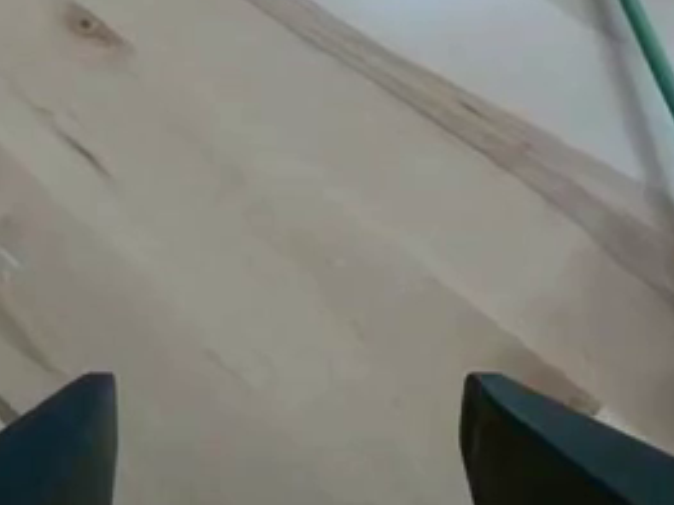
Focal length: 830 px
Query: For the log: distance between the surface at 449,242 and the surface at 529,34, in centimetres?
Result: Approx. 7.0 cm.
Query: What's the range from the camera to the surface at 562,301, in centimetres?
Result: Approx. 19.1 cm.
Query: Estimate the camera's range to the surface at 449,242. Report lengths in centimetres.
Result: Approx. 19.5 cm.
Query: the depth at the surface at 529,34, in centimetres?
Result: Approx. 23.0 cm.
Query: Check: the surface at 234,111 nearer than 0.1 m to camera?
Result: No.
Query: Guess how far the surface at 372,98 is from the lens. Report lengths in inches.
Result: Approx. 8.4 in.
